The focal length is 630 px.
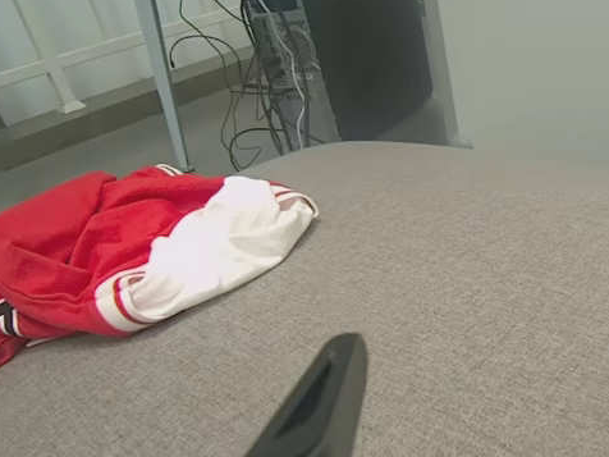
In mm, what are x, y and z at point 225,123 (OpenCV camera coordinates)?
(-219, -308, 2064)

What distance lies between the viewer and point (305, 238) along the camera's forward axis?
42.5cm

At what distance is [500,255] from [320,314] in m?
0.103

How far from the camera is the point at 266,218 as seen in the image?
405mm

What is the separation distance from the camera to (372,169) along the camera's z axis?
0.539 metres

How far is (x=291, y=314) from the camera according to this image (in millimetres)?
343

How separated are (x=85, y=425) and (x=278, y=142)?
4.616ft

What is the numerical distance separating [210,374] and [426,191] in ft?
0.708

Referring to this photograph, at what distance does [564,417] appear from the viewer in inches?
8.44

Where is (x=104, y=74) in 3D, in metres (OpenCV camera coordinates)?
(-0.612, -0.482, 2.321)

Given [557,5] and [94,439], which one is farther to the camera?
[557,5]

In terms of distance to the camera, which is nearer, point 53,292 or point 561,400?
point 561,400

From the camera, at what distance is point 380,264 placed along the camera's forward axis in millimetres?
363

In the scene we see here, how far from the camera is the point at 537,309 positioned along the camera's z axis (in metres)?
0.280

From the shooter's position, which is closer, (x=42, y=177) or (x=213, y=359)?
(x=213, y=359)

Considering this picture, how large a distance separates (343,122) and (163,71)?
16.65 inches

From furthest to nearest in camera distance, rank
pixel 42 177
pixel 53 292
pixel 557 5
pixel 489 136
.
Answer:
1. pixel 42 177
2. pixel 489 136
3. pixel 557 5
4. pixel 53 292

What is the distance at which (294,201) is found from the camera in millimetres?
434

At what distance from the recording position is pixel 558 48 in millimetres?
707

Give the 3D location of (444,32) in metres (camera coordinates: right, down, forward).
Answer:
(0.181, -0.256, 0.833)

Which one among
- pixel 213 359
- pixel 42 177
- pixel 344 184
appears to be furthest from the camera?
pixel 42 177

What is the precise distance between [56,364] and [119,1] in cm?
210.9

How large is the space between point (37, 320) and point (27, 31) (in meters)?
2.026
